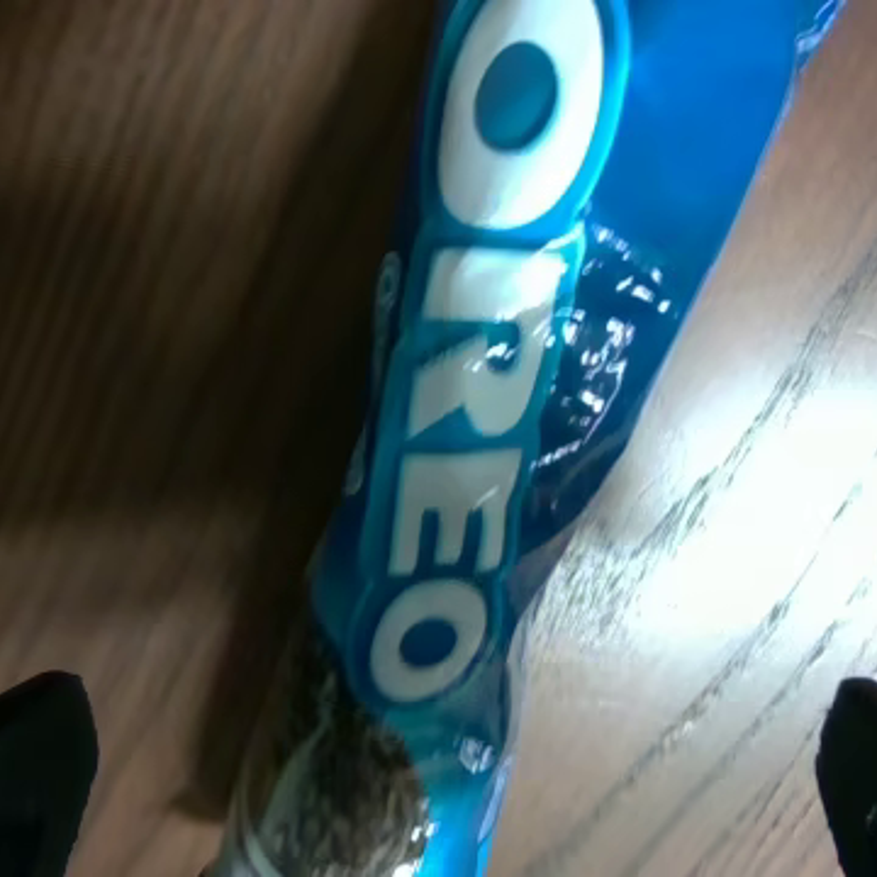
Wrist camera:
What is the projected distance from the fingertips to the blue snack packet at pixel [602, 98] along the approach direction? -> 1.5 centimetres
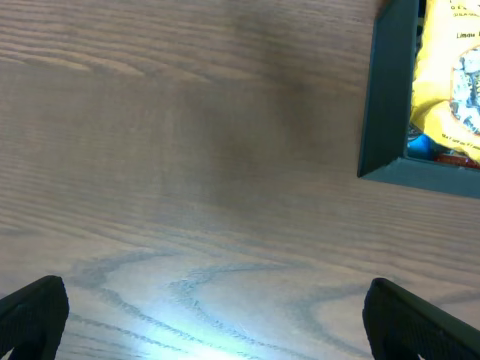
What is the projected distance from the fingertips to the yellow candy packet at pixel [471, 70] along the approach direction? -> 20.4 centimetres
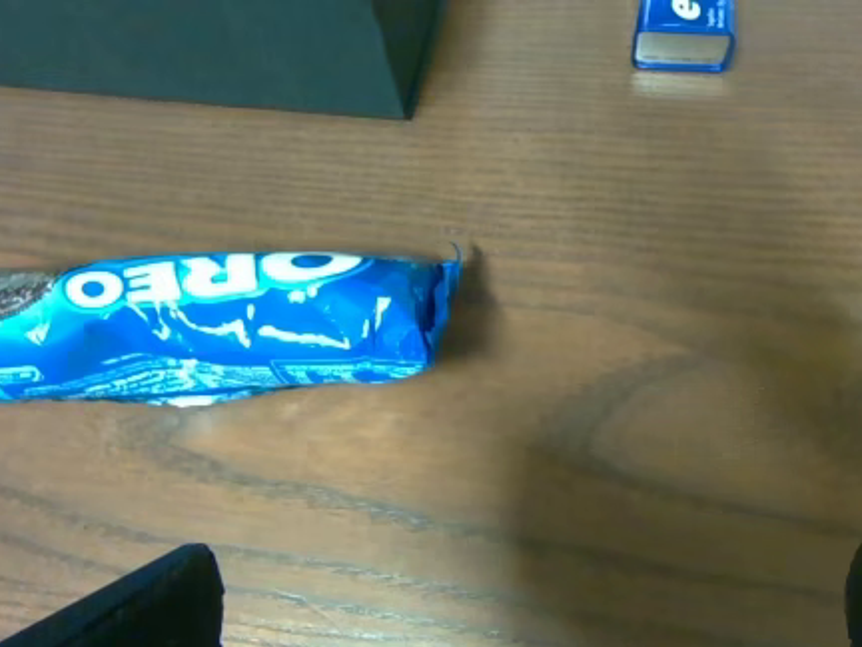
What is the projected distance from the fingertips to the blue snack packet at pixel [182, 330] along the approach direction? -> 9.7 centimetres
